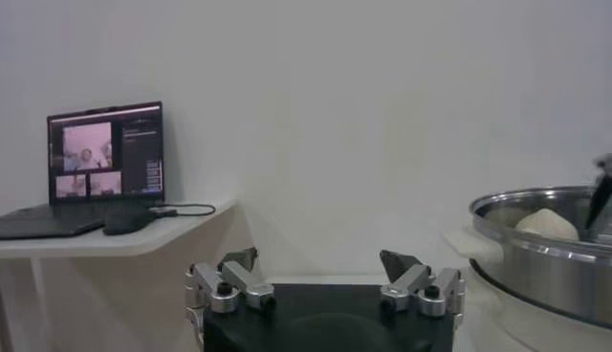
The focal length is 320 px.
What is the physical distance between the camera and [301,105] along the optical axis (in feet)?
2.449

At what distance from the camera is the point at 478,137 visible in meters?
0.675

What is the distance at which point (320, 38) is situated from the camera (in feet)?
2.373

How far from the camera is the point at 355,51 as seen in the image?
0.710 meters

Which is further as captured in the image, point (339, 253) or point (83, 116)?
point (83, 116)

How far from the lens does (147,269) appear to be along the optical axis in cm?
88.2

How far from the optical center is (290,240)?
784 millimetres

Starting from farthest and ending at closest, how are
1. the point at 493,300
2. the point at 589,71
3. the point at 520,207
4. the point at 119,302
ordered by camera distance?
1. the point at 119,302
2. the point at 589,71
3. the point at 520,207
4. the point at 493,300

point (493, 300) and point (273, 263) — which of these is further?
point (273, 263)

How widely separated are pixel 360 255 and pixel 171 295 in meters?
0.542

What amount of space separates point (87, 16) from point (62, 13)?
3.26 inches

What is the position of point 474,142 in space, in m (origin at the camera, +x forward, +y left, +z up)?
(0.677, -0.362, 0.076)

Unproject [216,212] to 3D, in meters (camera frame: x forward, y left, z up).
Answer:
(0.662, 0.191, -0.075)

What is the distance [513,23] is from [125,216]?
84.6cm

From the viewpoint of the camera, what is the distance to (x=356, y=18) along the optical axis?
0.704m

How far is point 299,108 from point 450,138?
1.138ft

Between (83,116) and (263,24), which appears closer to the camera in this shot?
(263,24)

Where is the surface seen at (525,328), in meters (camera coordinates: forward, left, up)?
(0.332, -0.232, -0.161)

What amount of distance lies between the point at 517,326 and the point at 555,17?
61.9 cm

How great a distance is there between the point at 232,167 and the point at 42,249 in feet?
1.323

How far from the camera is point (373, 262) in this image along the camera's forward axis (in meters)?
0.744

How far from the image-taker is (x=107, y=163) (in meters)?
0.820

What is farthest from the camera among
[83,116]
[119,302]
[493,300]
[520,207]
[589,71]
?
[119,302]
